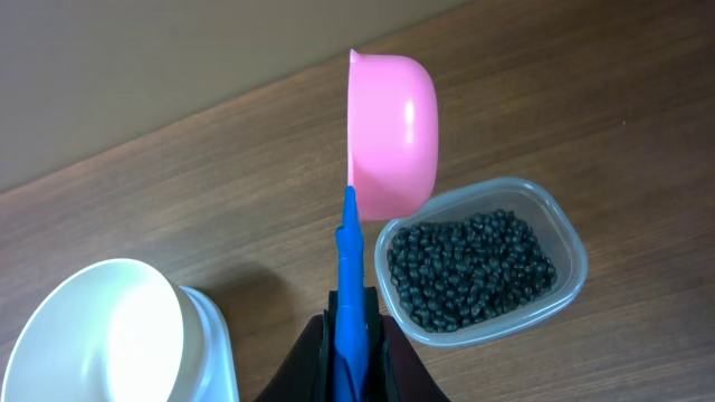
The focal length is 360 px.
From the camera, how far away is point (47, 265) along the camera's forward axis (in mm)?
473

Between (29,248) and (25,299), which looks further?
(29,248)

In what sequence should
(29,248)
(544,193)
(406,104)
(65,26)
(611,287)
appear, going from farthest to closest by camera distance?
(29,248) > (65,26) > (611,287) > (544,193) > (406,104)

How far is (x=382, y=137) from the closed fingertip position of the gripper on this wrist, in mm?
66

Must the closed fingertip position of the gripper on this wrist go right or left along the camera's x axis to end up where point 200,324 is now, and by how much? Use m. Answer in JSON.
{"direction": "left", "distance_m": 0.143}

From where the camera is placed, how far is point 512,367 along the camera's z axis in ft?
1.05

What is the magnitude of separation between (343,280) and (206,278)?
1.243 ft

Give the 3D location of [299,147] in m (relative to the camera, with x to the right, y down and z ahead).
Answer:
(-0.069, -0.067, 0.466)

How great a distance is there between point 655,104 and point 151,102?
61.7 centimetres

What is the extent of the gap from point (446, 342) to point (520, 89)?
12.45 inches

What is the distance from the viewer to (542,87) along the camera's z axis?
429mm

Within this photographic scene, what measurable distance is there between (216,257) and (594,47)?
1.712 feet

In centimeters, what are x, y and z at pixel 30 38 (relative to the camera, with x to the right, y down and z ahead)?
(-34.6, -17.4, 38.5)

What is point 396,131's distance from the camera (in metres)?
0.13

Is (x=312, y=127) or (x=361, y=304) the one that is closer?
(x=361, y=304)

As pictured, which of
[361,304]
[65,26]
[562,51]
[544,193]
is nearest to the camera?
[361,304]

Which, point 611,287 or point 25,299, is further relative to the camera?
point 25,299

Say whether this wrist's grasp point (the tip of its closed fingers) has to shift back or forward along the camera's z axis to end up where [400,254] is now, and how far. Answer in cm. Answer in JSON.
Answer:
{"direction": "forward", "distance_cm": 21.4}

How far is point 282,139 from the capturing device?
0.48 metres

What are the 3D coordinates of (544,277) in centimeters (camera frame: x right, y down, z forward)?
(16.5, 6.7, 31.1)

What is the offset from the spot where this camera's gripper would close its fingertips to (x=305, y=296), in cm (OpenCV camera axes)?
(-5.1, 6.7, 29.0)

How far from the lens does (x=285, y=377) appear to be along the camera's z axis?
0.06 m

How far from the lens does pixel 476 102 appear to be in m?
0.44

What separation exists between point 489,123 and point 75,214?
562mm

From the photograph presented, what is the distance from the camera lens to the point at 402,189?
0.14 m

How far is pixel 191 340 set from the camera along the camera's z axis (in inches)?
11.94

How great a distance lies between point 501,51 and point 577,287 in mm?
320
